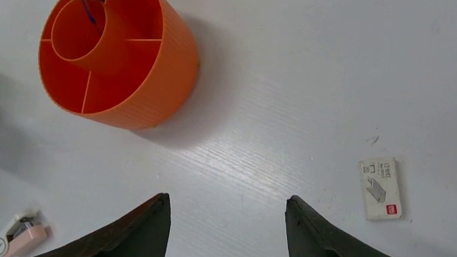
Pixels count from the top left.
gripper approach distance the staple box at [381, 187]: 94mm
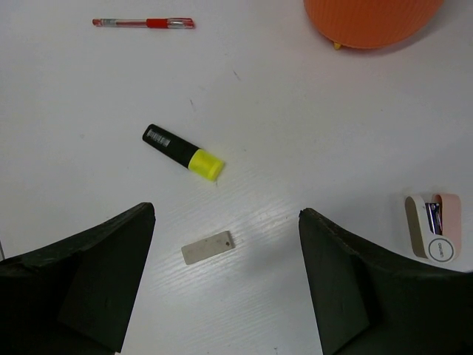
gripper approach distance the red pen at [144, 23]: 324mm
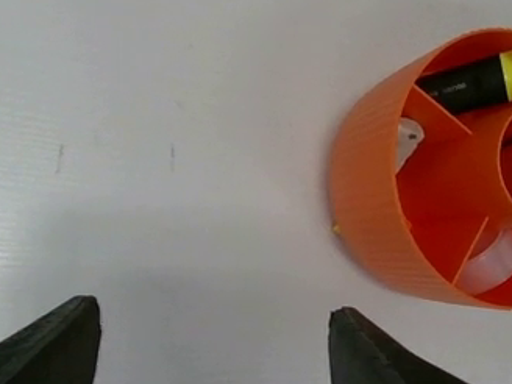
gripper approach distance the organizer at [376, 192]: 143mm
